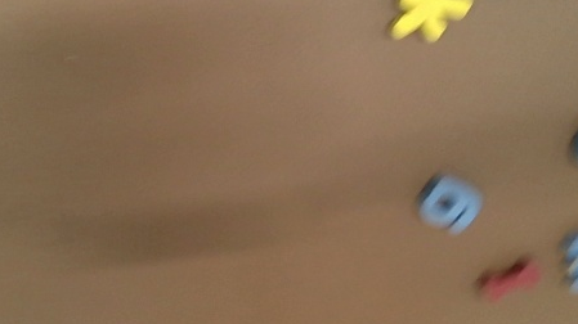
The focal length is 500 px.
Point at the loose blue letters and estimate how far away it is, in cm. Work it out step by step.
Position in the image: (451, 202)
Edges: (423, 190), (476, 217)
Span in pixels = sqrt((476 - 423)**2 + (217 - 190)**2) = 59 px
True span ~ 3.5 cm
Depth = focal length * true span / span in pixels = 500 * 3.5 / 59 = 29.7 cm
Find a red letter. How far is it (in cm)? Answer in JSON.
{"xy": [507, 279], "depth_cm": 30.2}
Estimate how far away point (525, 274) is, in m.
0.30
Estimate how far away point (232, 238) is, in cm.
29.6
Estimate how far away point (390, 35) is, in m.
0.25
